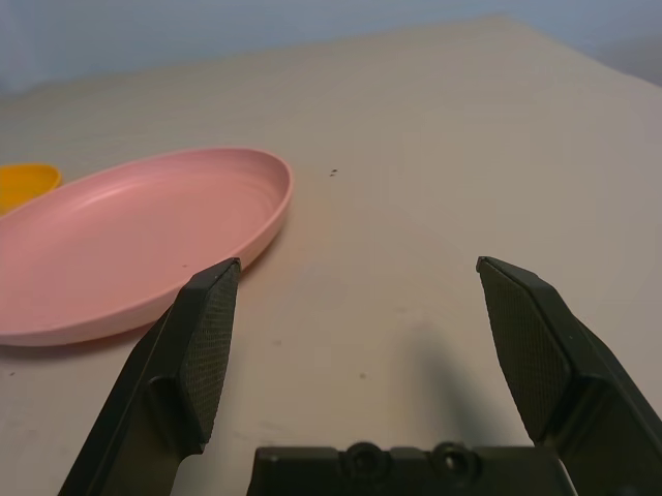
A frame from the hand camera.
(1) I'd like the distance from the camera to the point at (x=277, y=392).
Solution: It's 15.6 centimetres away.
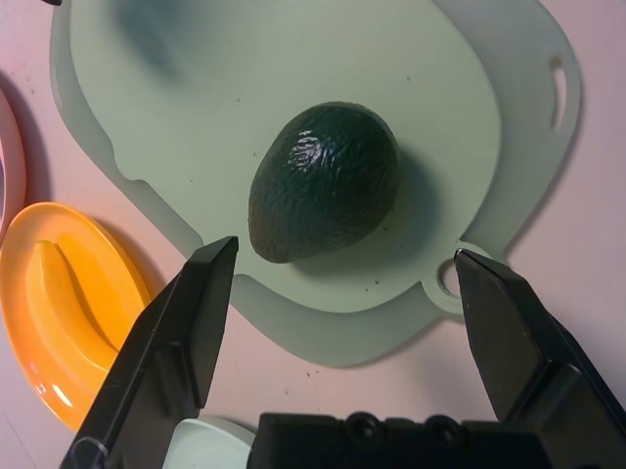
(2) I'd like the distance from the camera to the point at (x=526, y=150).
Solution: It's 15.9 centimetres away.
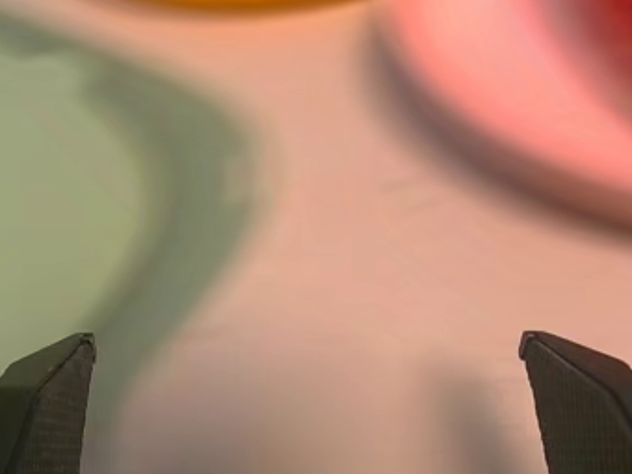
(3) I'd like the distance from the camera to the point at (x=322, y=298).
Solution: It's 18.6 centimetres away.
